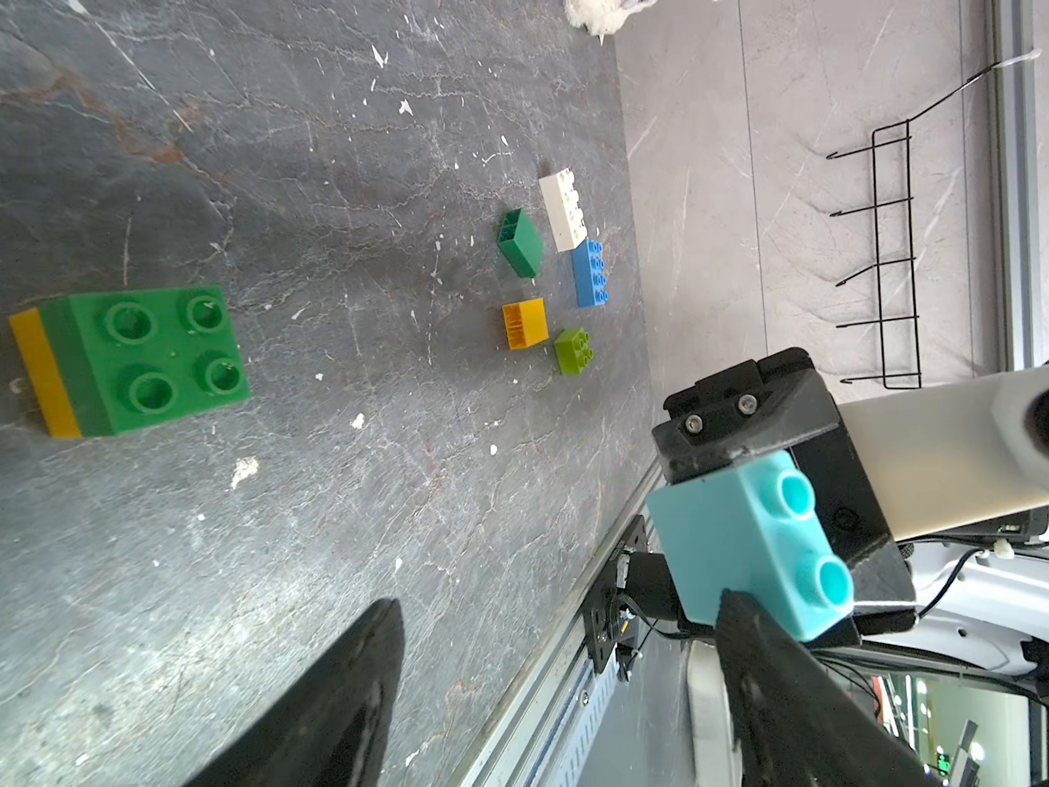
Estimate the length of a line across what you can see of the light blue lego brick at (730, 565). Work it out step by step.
Real size: about 3.5 cm
Edges: (676, 585), (823, 533)
Size in the image = sqrt((823 - 676)^2 + (585 - 533)^2) = 156 px
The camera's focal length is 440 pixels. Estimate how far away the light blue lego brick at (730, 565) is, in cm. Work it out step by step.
Distance = focal length * real size / size in the image = 440 * 3.5 / 156 = 9.9 cm
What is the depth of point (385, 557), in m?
0.216
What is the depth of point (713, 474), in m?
0.099
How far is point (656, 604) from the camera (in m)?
0.462
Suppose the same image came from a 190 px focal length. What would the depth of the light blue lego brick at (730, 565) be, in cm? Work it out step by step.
Distance = focal length * real size / size in the image = 190 * 3.5 / 156 = 4.3 cm
